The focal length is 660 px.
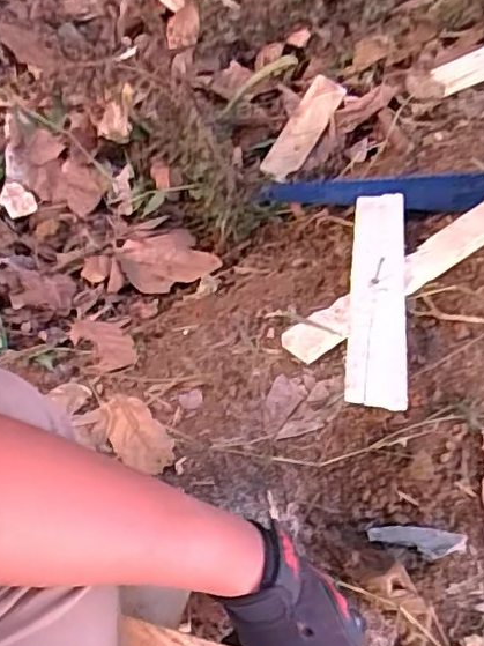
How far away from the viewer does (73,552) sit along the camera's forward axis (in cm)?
33.7

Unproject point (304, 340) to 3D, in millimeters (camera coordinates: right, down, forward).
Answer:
(60, 23, 692)

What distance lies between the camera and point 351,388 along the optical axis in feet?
1.992

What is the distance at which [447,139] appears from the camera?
3.408 feet

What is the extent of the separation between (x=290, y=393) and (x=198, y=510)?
11.95 inches

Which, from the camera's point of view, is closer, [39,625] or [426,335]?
[39,625]

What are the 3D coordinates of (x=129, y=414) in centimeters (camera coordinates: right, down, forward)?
(-11.1, 9.1, 64.2)

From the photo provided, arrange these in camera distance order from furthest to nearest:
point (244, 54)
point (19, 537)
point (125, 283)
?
point (244, 54) → point (125, 283) → point (19, 537)

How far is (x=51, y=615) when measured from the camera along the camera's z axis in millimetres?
354

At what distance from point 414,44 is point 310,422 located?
934 millimetres

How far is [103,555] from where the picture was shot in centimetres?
34.5

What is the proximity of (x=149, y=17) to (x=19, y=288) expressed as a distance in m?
0.697

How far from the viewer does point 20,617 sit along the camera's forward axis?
34.8 cm

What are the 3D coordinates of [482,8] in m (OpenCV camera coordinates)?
(0.393, -0.507, 1.351)

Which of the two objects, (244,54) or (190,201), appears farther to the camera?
(244,54)

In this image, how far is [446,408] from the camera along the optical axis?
2.246ft

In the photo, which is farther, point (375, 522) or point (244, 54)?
point (244, 54)

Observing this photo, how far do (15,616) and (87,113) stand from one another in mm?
887

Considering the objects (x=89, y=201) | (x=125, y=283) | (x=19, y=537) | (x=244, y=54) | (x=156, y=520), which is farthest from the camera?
(x=244, y=54)

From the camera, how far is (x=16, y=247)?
0.930 meters

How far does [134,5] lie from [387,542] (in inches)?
44.51

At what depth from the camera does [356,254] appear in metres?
0.791

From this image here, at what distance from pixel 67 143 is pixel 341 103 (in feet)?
1.379
